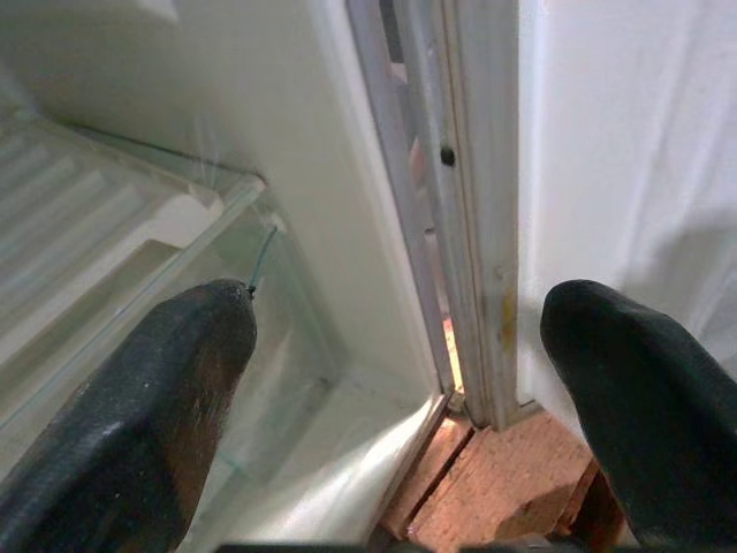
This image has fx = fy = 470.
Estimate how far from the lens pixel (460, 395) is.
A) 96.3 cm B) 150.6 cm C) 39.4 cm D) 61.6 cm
C
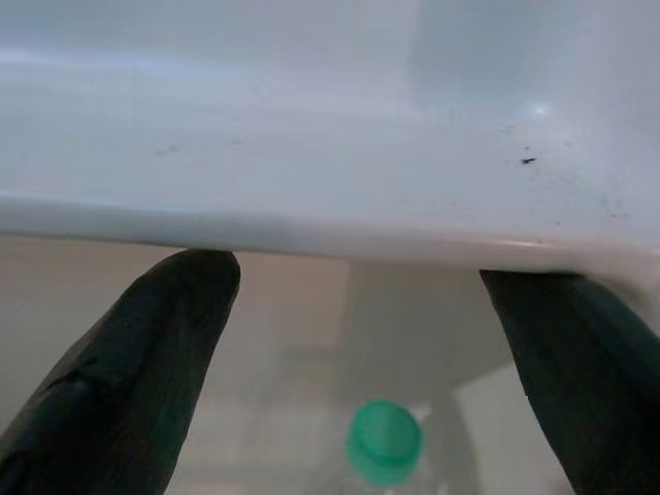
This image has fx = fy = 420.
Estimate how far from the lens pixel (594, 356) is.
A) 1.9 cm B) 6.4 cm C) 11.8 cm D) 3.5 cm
B
